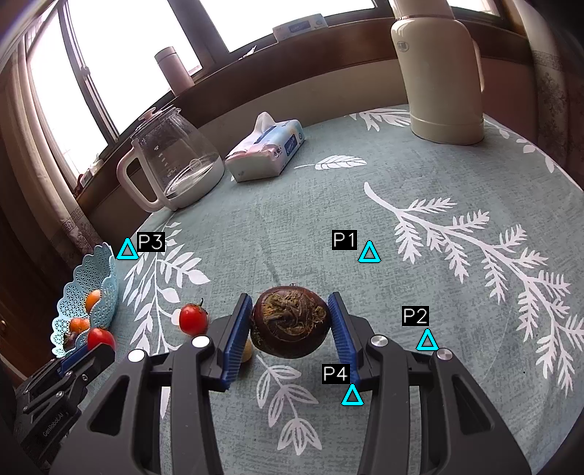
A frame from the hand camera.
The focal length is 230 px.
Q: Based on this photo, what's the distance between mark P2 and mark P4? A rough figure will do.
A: Approximately 5 centimeters
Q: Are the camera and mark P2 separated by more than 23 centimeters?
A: No
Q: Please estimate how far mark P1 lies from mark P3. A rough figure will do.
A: Approximately 45 centimeters
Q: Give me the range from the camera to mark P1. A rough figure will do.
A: Approximately 17 centimeters
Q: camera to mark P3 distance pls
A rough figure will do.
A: Approximately 38 centimeters
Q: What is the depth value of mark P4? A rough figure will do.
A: Approximately 10 centimeters
